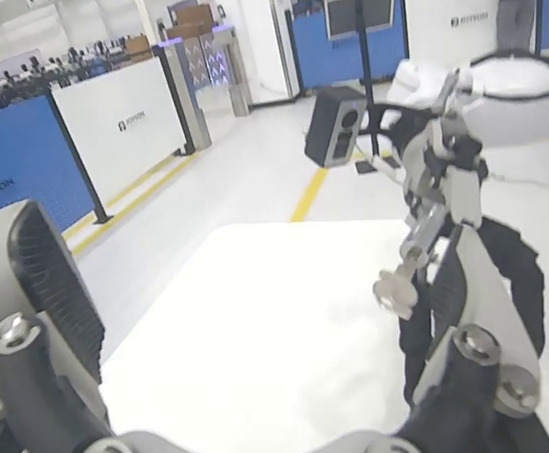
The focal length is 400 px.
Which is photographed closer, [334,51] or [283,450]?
[283,450]

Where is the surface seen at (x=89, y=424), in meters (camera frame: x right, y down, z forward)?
(-0.034, 0.037, 0.072)

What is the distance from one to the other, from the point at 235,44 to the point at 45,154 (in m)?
2.585

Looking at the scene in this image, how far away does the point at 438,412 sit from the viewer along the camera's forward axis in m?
0.075

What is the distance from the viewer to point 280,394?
1.611 ft

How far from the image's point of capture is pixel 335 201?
2489 millimetres

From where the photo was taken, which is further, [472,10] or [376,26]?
[472,10]

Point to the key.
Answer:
(398,292)

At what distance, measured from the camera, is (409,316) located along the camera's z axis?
294 mm

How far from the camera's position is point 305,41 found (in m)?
4.403

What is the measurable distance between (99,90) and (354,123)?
323.1 cm

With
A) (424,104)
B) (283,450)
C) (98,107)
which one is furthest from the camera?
(98,107)

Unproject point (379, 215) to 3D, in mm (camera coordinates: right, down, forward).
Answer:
(583, -61, 2228)

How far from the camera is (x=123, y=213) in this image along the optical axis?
3126 mm

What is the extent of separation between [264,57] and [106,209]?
2.436 meters

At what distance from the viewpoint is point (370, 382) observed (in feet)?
1.585

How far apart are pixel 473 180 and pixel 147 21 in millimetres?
5321

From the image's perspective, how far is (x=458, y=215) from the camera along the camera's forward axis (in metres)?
0.266
